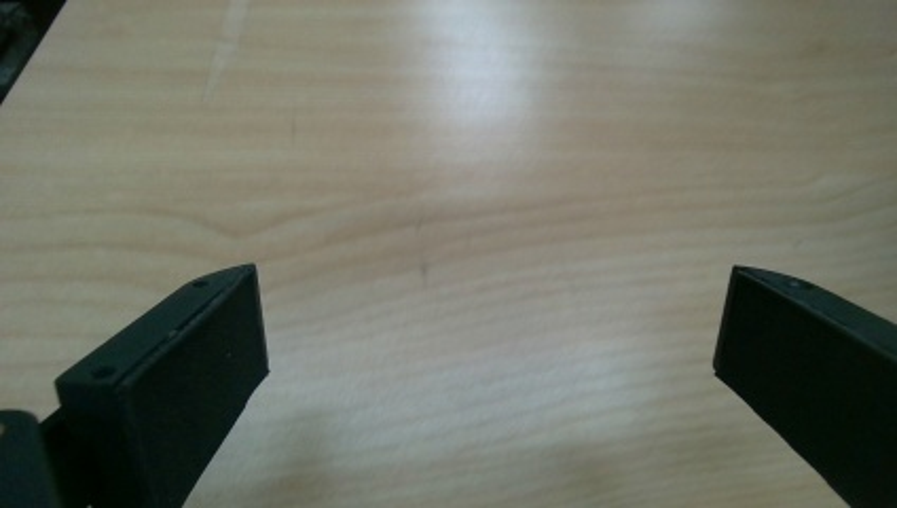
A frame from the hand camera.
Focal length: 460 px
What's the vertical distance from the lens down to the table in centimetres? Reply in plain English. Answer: It's 12.2 cm up.
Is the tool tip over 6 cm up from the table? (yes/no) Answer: No.
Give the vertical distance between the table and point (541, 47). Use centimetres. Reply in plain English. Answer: Its height is 0.0 cm.
